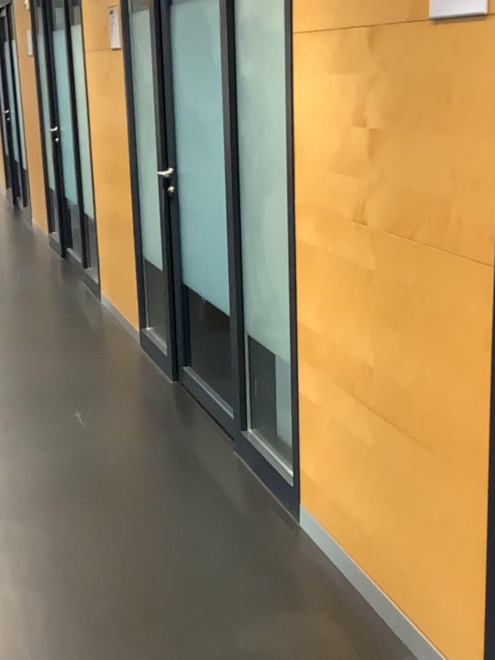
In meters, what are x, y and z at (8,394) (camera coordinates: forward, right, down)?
(4.47, -1.11, 0.30)

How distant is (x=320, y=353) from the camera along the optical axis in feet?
9.55

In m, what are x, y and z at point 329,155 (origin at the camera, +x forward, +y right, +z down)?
(2.70, 0.23, -0.48)

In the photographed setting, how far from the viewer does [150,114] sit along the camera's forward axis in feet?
15.7

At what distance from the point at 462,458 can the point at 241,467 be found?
1.54 meters

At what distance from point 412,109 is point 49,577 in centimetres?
172

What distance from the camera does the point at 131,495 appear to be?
11.4ft

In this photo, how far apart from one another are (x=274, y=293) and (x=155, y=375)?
1.49 m

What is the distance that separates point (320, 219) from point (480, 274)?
826mm

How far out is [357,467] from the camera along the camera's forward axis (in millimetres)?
2796

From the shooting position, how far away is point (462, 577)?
2269mm

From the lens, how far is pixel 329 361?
9.45ft

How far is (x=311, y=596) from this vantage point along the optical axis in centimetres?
284

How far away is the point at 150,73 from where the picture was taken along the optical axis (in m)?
4.74

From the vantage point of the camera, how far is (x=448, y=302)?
2202 mm

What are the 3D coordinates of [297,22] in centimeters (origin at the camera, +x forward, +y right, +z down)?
(261, 14, -83)
